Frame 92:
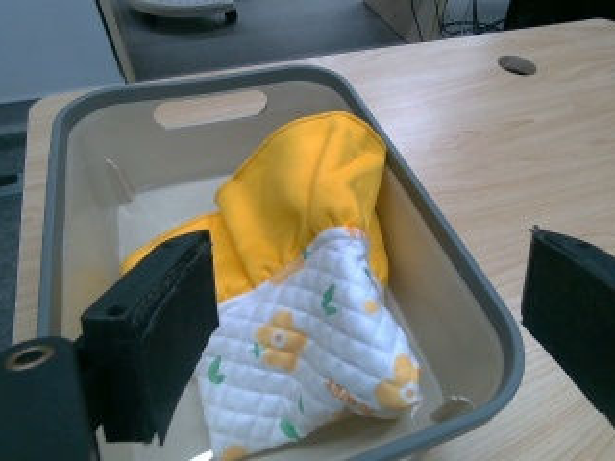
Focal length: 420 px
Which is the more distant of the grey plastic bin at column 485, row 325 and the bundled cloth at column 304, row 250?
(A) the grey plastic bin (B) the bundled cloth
B
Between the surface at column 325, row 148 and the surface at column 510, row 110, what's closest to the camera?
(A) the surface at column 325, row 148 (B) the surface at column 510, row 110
A
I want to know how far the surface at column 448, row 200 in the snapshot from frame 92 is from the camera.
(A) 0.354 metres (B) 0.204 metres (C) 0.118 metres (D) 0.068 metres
A
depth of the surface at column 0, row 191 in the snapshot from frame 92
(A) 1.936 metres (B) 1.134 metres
B
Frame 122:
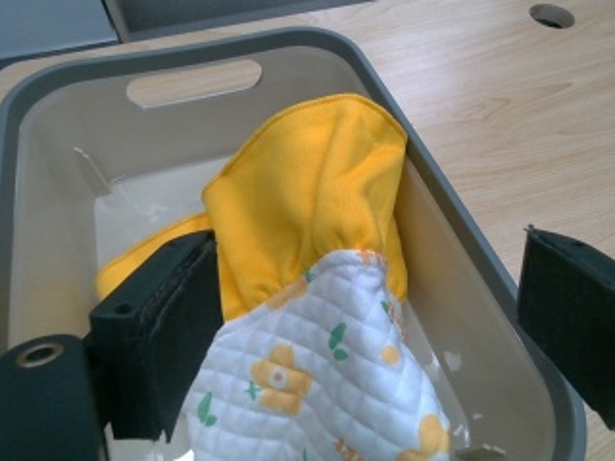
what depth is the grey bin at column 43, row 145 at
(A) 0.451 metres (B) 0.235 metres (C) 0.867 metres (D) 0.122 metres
B
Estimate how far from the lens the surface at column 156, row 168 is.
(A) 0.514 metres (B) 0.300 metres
B
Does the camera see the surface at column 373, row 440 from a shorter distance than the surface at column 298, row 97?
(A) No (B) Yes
B
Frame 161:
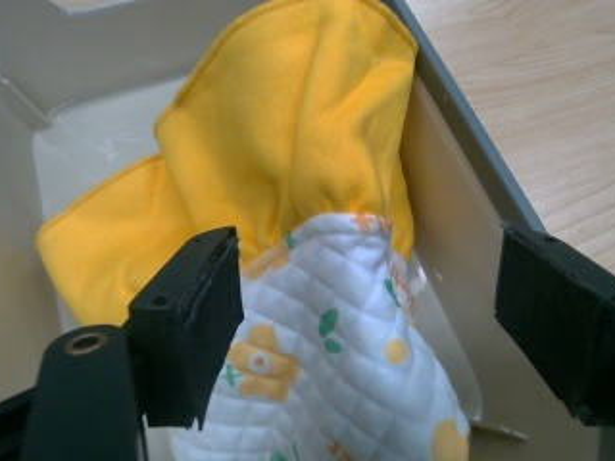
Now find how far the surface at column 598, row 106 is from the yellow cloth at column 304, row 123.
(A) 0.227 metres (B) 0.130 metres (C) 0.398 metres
A
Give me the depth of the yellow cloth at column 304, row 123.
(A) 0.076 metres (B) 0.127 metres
B
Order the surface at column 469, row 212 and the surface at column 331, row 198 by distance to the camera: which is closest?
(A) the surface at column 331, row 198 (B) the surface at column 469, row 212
A
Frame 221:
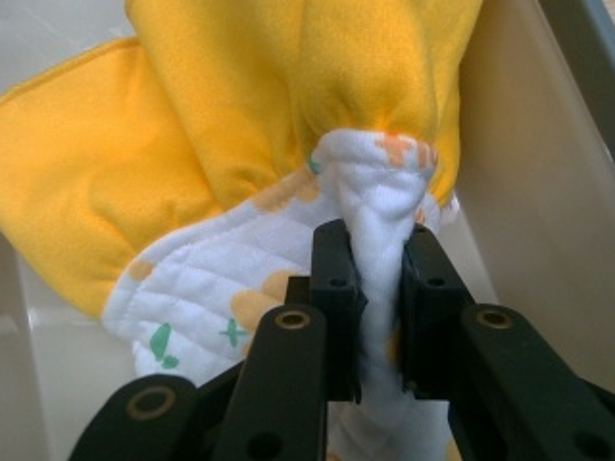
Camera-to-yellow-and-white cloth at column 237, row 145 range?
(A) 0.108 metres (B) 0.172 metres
A
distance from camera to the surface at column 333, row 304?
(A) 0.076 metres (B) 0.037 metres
A
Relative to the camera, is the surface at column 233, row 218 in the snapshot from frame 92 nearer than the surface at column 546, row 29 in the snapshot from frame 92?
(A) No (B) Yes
B
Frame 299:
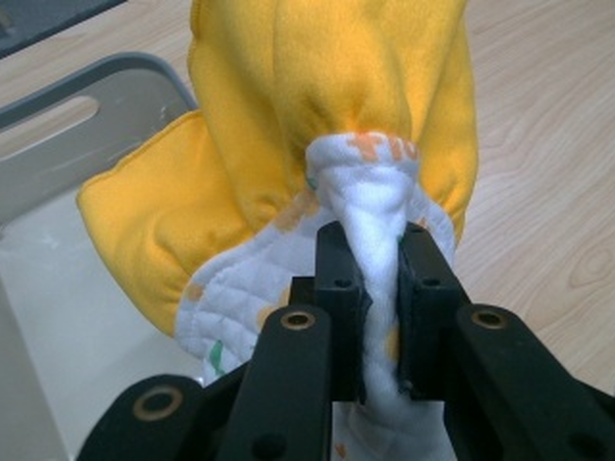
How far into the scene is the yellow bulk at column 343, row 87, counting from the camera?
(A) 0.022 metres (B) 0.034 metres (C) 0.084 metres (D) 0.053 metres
C
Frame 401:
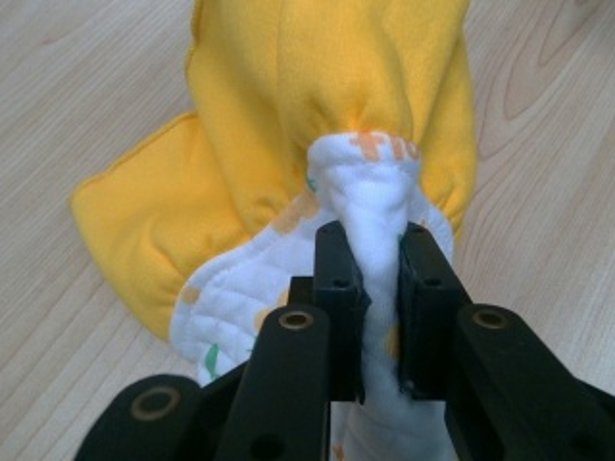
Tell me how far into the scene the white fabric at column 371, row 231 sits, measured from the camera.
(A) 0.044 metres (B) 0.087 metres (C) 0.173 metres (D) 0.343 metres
B
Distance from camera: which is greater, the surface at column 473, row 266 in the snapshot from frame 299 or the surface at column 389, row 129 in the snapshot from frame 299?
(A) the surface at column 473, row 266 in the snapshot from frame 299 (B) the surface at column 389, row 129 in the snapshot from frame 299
A
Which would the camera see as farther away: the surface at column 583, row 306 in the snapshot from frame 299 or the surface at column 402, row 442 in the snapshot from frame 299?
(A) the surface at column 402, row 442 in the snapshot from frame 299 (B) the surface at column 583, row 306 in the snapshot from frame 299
B
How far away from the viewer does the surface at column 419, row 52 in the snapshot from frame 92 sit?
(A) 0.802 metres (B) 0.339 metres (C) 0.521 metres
C
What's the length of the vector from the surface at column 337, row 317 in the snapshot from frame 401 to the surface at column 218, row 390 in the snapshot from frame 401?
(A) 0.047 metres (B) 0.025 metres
B
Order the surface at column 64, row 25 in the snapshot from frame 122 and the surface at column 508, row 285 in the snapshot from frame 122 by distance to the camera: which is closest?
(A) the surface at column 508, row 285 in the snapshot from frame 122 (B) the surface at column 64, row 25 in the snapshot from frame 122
A
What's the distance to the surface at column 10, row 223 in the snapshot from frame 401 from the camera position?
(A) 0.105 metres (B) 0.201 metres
B
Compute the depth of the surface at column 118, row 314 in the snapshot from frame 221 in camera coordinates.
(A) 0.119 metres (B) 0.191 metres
A
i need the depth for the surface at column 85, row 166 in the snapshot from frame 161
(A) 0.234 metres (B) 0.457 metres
A
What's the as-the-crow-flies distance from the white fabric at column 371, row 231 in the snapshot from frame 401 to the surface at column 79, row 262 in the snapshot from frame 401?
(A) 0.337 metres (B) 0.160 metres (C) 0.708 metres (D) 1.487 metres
B
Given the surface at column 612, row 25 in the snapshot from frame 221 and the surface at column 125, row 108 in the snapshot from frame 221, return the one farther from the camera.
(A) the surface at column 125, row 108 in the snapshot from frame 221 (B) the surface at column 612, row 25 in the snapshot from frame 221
A
